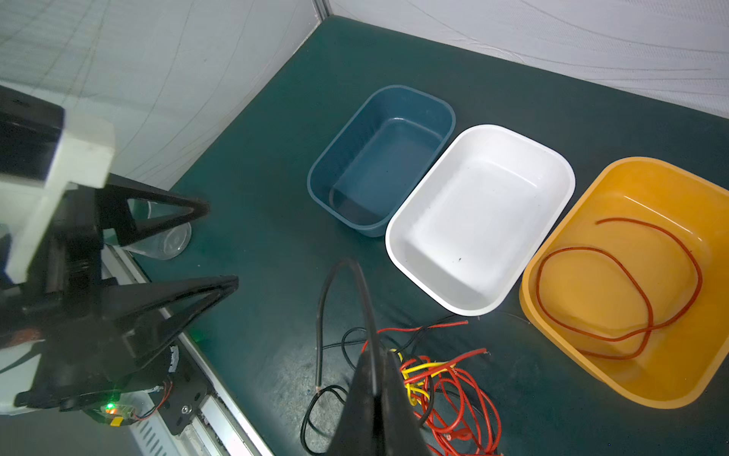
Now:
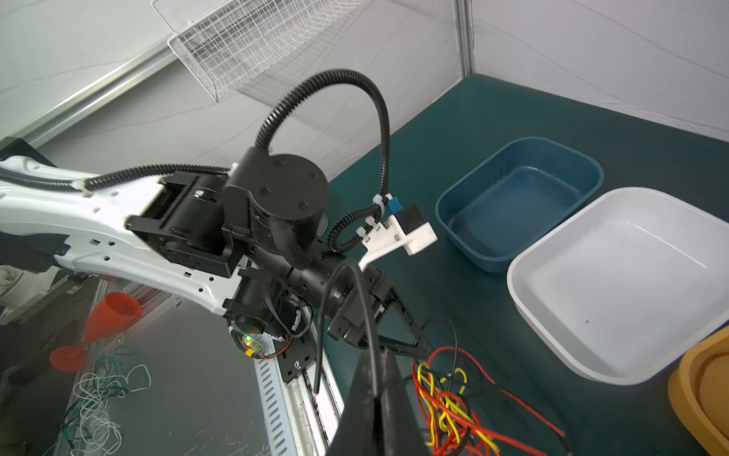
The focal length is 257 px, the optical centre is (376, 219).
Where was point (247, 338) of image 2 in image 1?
[109, 405]
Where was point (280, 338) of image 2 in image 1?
[157, 388]
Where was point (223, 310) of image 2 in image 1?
[22, 409]
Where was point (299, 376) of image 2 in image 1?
[192, 420]
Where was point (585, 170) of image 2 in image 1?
[441, 114]
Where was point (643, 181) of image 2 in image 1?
[487, 116]
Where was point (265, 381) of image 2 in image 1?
[149, 443]
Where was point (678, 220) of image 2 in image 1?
[514, 149]
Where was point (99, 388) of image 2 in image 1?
out of view
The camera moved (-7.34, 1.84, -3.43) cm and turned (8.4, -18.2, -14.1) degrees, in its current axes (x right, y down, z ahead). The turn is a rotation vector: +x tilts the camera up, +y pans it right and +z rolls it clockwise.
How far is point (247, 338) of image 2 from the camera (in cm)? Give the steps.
Match in image 1: (109, 405)
Lens distortion: small, but non-square pixels can throw off triangulation
Depth by eye ≈ 48.7 cm
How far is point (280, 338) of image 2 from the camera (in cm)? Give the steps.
Match in image 1: (157, 388)
Lens distortion: small, but non-square pixels can throw off triangulation
Depth by eye ≈ 47.4 cm
